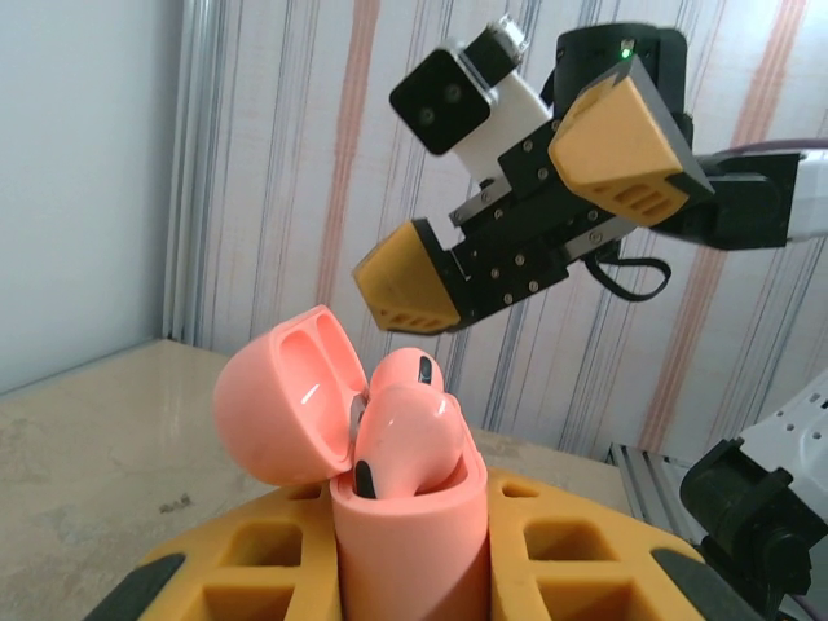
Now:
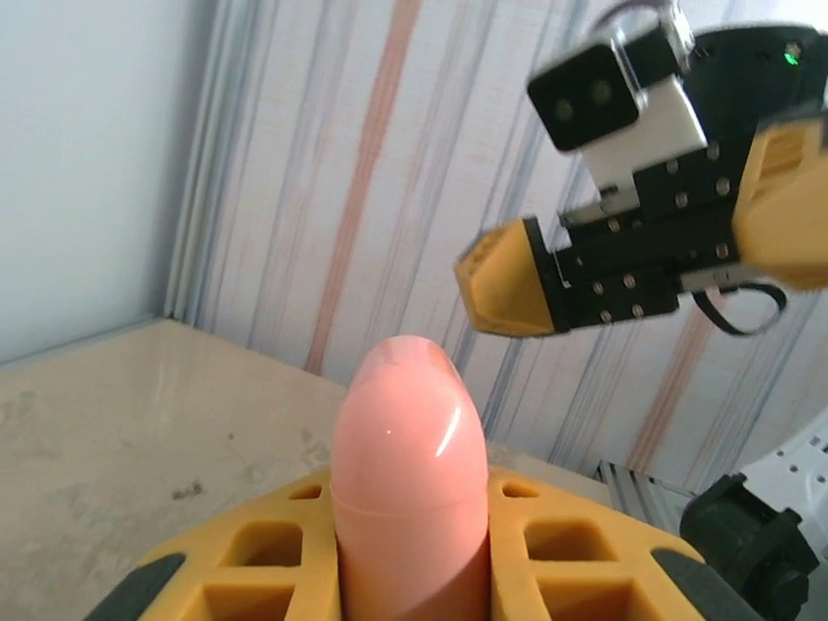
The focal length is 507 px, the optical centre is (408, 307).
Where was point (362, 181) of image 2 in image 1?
[342, 183]
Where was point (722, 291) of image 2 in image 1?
moved
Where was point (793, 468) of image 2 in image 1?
[790, 427]
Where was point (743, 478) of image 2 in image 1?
[741, 441]
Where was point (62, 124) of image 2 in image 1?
[38, 156]
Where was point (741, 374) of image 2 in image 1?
[748, 341]
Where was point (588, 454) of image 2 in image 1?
[597, 438]
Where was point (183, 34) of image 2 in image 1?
[153, 58]
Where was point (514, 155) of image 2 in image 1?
hidden
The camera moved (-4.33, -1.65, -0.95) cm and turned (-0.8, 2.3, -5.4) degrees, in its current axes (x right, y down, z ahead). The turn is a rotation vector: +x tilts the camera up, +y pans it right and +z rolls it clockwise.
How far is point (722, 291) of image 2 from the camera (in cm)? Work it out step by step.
Same point in image 1: it moved, so can't triangulate
Estimated depth ≈ 22.7 cm
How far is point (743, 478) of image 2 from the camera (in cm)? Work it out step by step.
Same point in image 1: (741, 441)
Lens distortion: small
Corrected for the turn = (741, 441) rotated by (0.8, -2.3, 5.4) degrees = (698, 459)
Disparity in x = 698 − 743 = -45 px
Pixels from centre = 698 − 408 = 290 px
Depth = (focal length × move right − pixels from centre × move ahead) ÷ disparity = (507 × (-4.33) − 290 × (-0.95)) ÷ (-45) = (-2195.31 − (-275.5)) ÷ (-45) = -1919.81 ÷ (-45) = 42.7 cm
